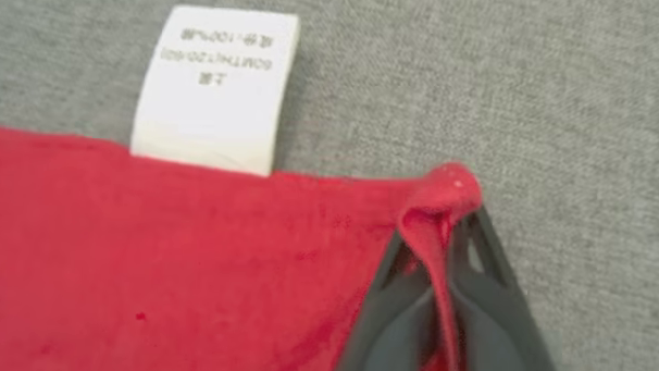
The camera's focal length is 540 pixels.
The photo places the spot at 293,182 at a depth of 10.4 centimetres.
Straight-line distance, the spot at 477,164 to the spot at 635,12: 5.4 centimetres.
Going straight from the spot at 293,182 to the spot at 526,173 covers 4.5 centimetres.
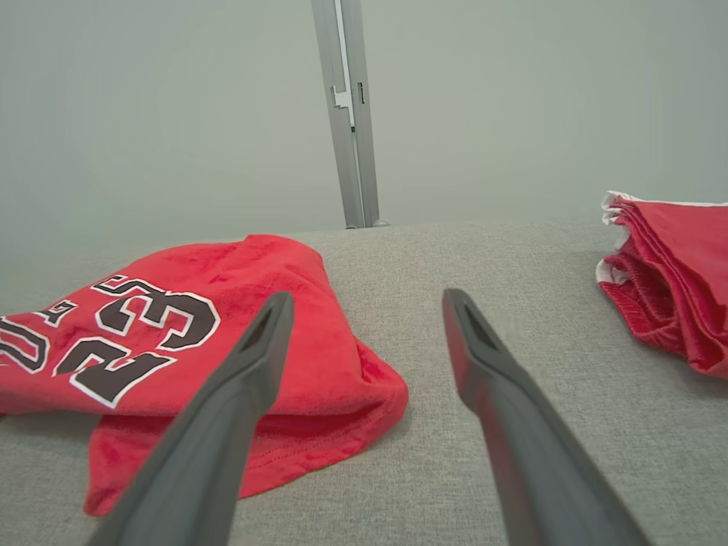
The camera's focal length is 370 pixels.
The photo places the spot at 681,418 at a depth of 20.0 centimetres.
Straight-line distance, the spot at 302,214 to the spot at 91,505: 59.0 centimetres.
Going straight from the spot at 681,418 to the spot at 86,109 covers 85.4 centimetres.
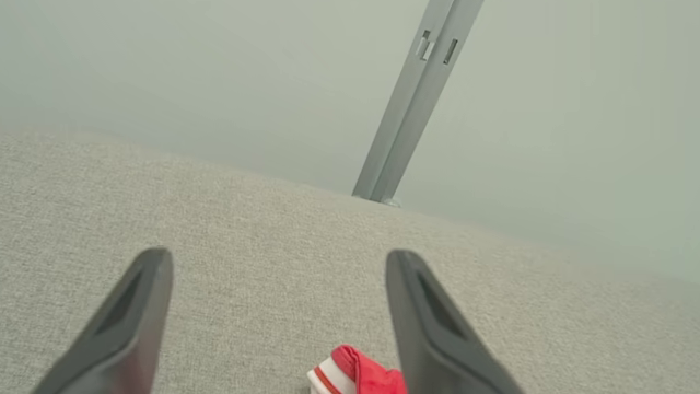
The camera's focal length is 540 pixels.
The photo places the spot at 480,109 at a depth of 79.0 centimetres.
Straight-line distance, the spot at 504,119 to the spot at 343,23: 26.8 centimetres.
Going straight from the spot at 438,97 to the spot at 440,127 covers 4.6 centimetres.
